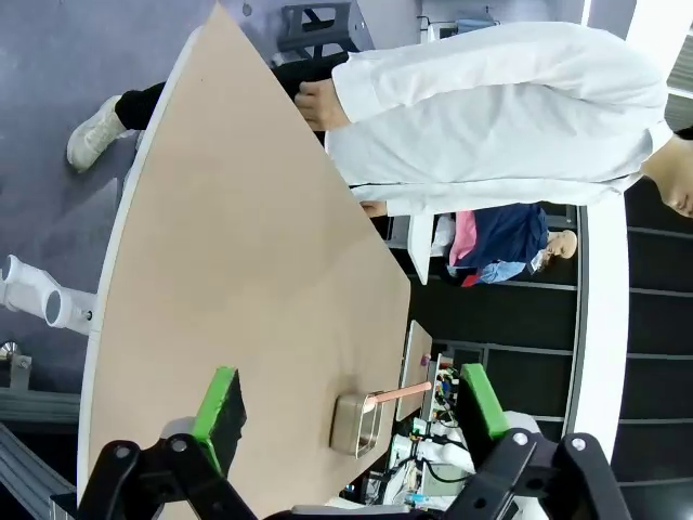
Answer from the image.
what is distance of pixel <676, 278> to the camera
Round it. Answer: 3.6 m.
Could you estimate how far pixel <649, 233> is from the camera? Round it. Answer: Close to 3.8 m.
How much distance lies between pixel <250, 212> and pixel <142, 27>, point to point? Round it. Answer: The distance is about 1.2 m.
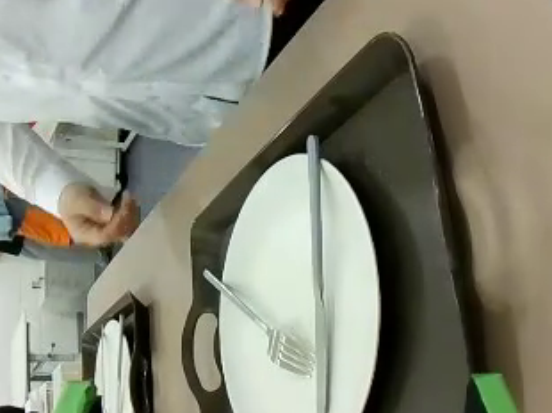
what is distance of pixel <323, 177> to the camera
Round it. Answer: 0.5 m.
Could you estimate how far pixel <202, 310> is from the camera? Round it. Answer: Close to 0.7 m.
How much distance lies between pixel <462, 371> and pixel <116, 310>, point to point? Round it. Answer: The distance is about 0.8 m.
